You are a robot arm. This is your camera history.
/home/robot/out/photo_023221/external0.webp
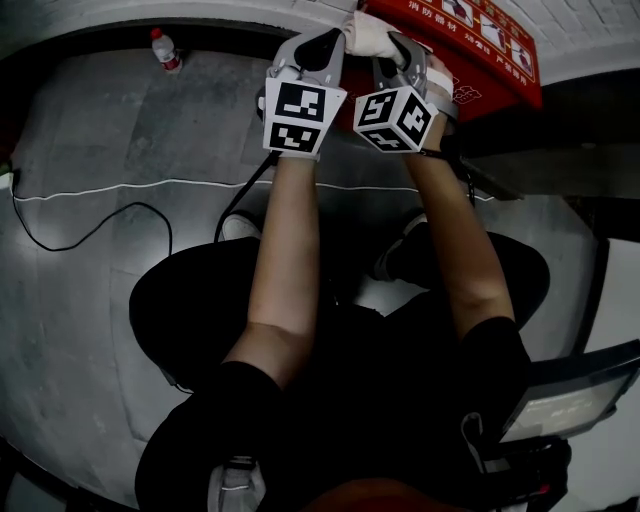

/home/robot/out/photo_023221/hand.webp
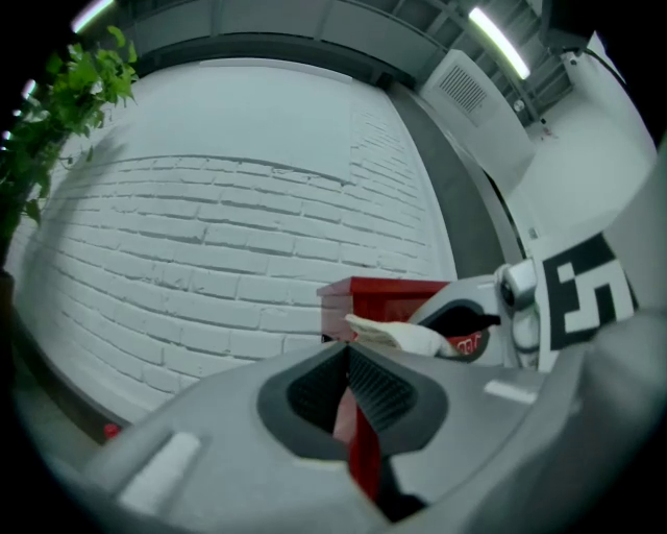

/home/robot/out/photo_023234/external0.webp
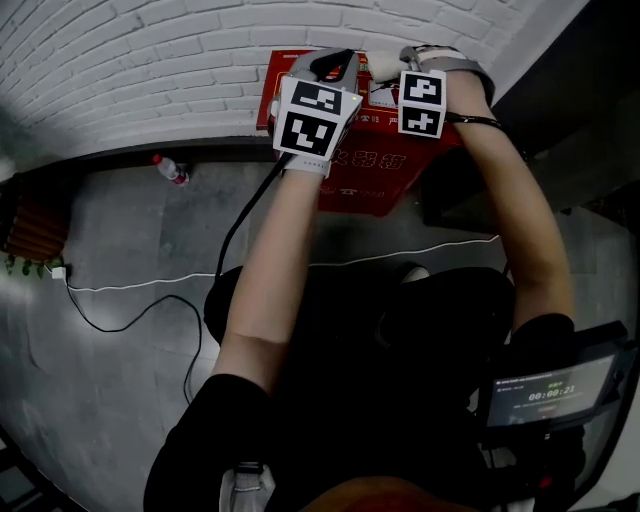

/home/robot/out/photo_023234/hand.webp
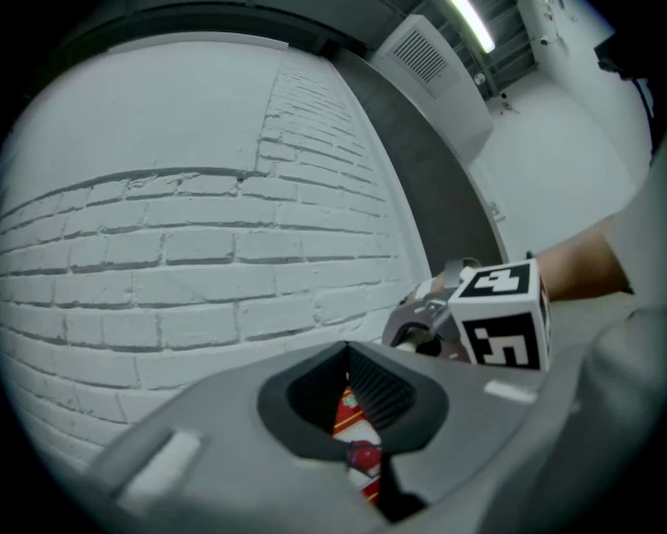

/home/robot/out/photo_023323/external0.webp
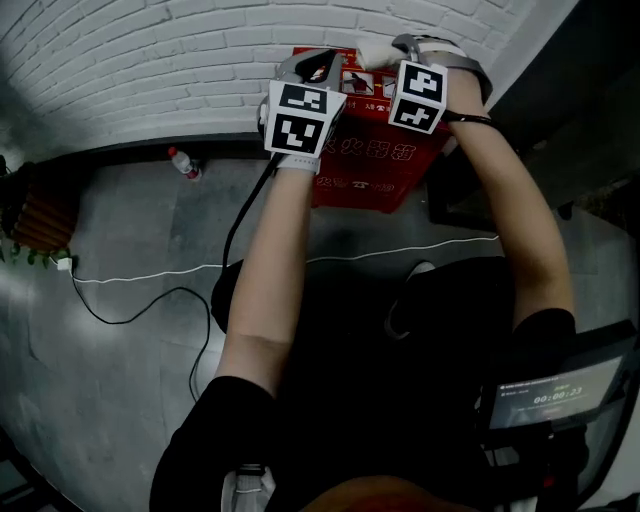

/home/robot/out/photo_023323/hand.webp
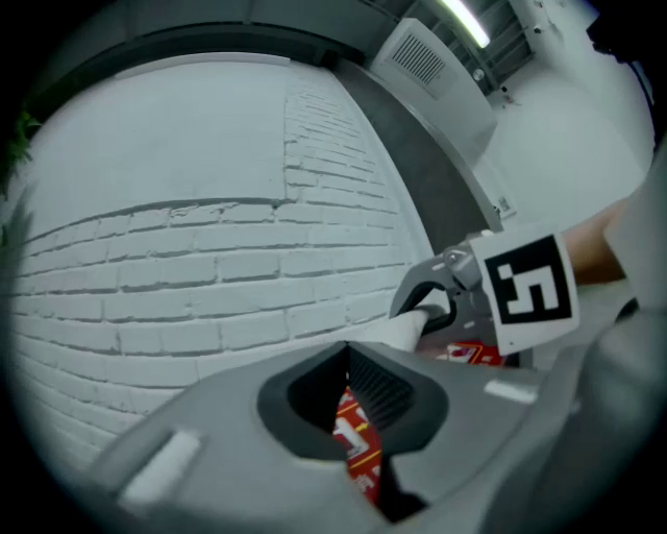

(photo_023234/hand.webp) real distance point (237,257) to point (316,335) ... 7.4 inches
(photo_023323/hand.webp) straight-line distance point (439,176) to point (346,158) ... 13.3 inches
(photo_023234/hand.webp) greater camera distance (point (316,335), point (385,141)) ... Point (385,141)
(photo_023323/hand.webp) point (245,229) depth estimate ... 11.8 inches
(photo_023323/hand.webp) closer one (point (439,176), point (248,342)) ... Point (248,342)
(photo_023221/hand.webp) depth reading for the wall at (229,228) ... 13.9 inches
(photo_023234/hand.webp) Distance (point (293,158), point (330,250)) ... 10.2 inches
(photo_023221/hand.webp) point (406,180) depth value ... 26.8 inches
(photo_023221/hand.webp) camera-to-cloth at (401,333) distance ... 4.1 inches
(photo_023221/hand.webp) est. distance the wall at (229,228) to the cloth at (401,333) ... 17.1 inches
